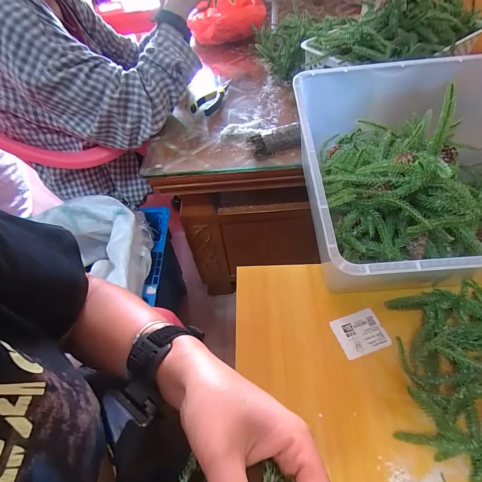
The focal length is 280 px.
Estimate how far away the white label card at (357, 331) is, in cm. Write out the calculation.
Edge pixels: (338, 342), (381, 325)
Physical size parallel to the image plane ≈ 5.6 cm
Size in pixels = √((381 − 338)² + (342 − 325)²) = 46 px
Depth = focal length × physical size / size in pixels = 280 × 5.6 / 46 = 34.1 cm
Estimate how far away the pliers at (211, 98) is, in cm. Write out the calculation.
Edge pixels: (190, 107), (230, 82)
Physical size parallel to the image plane ≈ 10.8 cm
Size in pixels = √((230 − 190)² + (107 − 82)²) = 47 px
Depth = focal length × physical size / size in pixels = 280 × 10.8 / 47 = 64.3 cm
